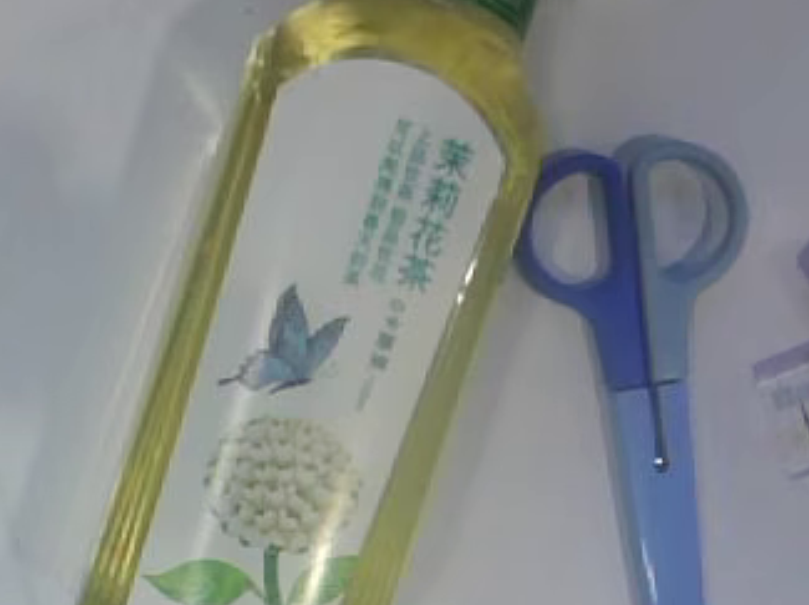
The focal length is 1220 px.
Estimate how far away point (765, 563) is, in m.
0.297
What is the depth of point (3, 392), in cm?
27.9
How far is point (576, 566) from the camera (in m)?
0.293
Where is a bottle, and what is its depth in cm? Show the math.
Location: (319, 377)
Edges: (184, 247), (476, 346)
Size in pixels = √((476 − 184)² + (346 − 247)²) = 308 px
True size ≈ 5.8 cm
Distance from the camera = focal length × true size ÷ size in pixels = 1220 × 5.8 ÷ 308 = 23.0 cm
